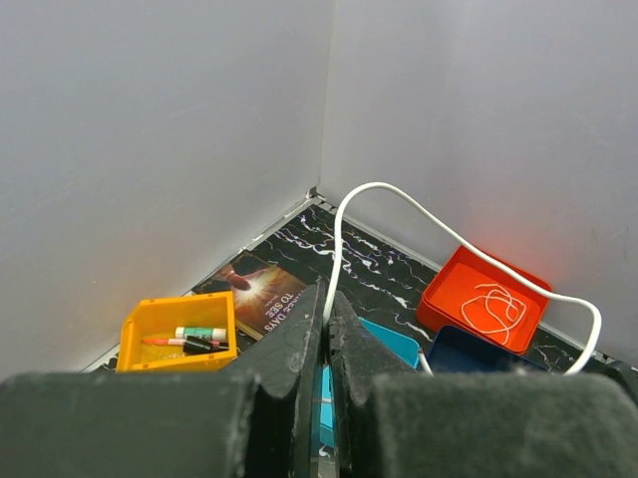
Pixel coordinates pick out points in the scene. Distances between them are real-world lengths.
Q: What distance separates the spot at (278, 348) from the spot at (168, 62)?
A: 22.3 inches
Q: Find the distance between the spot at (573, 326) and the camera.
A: 29.5 inches
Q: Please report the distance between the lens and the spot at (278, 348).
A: 3.5 inches
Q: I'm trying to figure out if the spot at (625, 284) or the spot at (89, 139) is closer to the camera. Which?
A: The spot at (89, 139)
